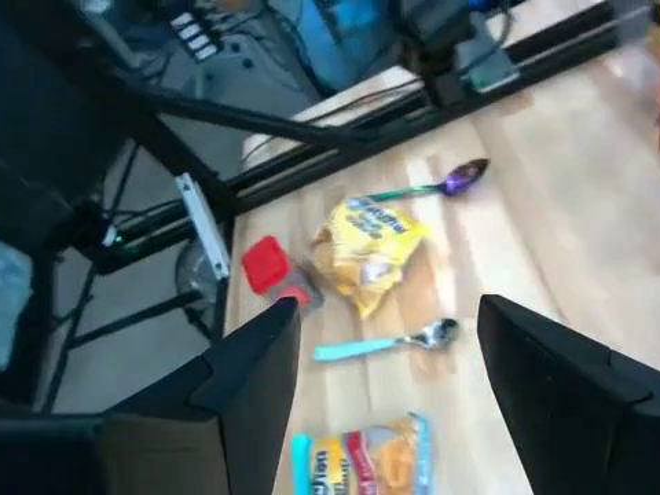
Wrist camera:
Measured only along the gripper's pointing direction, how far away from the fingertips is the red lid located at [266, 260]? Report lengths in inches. Approx. 13.5 inches
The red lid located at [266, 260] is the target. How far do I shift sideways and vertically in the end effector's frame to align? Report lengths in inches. 4.2 inches left / 5.0 inches down
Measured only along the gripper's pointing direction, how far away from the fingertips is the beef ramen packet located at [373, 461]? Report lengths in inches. Approx. 6.8 inches
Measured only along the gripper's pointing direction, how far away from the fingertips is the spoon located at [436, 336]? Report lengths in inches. Approx. 10.4 inches
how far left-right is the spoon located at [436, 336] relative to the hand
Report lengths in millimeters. 64 millimeters right
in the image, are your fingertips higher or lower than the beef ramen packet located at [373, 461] Higher
